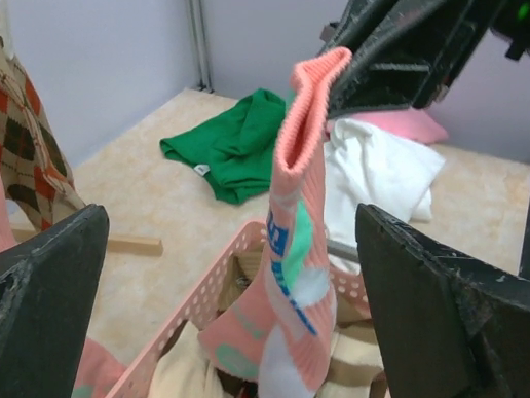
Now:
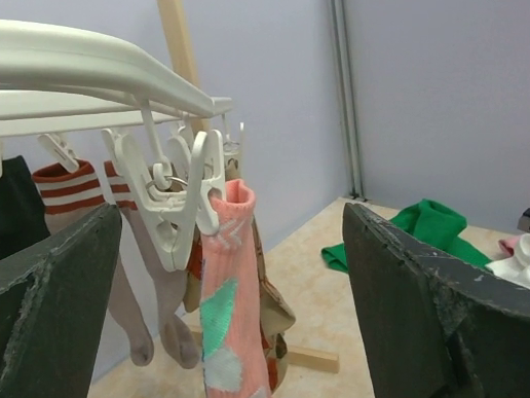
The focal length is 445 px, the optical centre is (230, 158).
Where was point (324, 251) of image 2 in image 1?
[162, 142]
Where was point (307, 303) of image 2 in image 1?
[140, 193]
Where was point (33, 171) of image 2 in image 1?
out of view
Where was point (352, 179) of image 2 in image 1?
[200, 70]
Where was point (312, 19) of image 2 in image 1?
out of view
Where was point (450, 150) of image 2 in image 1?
[289, 40]
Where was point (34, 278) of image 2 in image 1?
on the gripper
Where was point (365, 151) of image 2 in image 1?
[212, 40]
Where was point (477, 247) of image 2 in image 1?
hidden
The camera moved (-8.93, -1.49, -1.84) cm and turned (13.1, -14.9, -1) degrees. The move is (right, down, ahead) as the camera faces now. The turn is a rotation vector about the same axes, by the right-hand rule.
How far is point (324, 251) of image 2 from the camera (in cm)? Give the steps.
In image 1: (162, 142)
Lens distortion: small
With the camera's turn undone = (162, 142) rotated by (-13.1, 14.9, 1) degrees = (278, 245)
Parallax in x = 278 − 324 = -46 px
Pixels from centre = 278 − 230 = 48 px
Depth = (focal length × move right − pixels from centre × move ahead) / parallax = (445 × (-8.93) − 48 × (-1.84)) / (-46) = (-3973.85 − (-88.32)) / (-46) = -3885.53 / (-46) = 84.5 cm
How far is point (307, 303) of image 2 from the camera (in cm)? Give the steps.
In image 1: (140, 193)
Lens distortion: small
With the camera's turn undone = (140, 193) rotated by (-13.1, 14.9, 1) degrees = (255, 297)
Parallax in x = 255 − 307 = -52 px
Pixels from centre = 255 − 230 = 25 px
Depth = (focal length × move right − pixels from centre × move ahead) / parallax = (445 × (-8.93) − 25 × (-1.84)) / (-52) = (-3973.85 − (-46)) / (-52) = -3927.85 / (-52) = 75.5 cm
